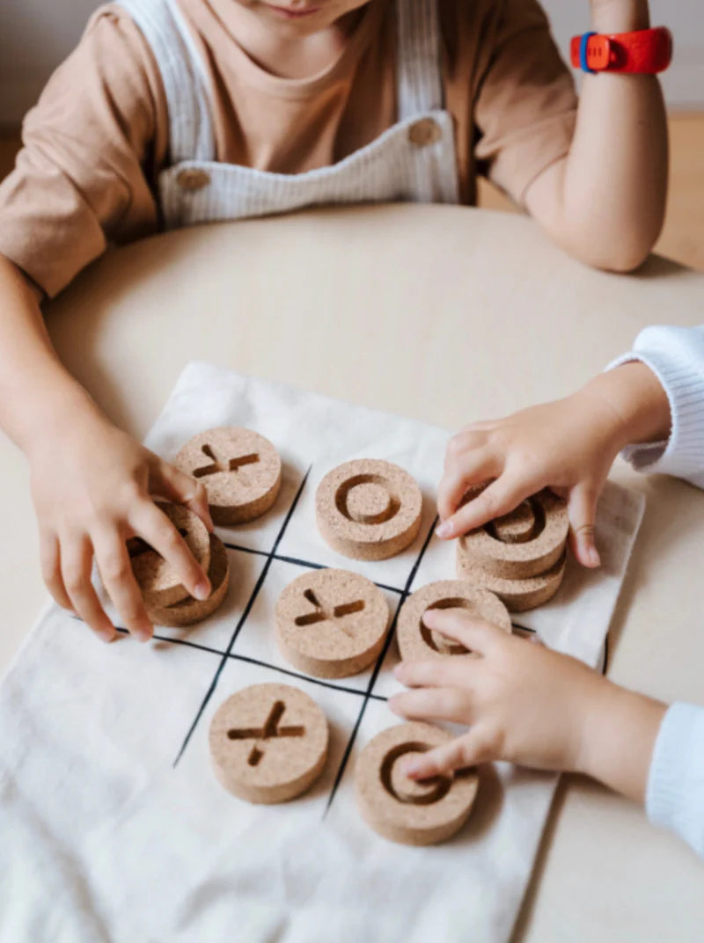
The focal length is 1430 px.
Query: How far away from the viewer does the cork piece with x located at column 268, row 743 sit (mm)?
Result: Approx. 544 millimeters
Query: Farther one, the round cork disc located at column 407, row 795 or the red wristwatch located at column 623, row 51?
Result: The red wristwatch
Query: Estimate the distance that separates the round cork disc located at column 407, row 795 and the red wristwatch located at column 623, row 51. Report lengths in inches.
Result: Approx. 15 inches
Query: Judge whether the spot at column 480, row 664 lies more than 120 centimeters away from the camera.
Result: No
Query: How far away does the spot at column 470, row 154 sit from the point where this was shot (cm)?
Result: Approx. 77 centimeters
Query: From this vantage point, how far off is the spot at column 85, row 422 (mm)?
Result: Approx. 623 millimeters
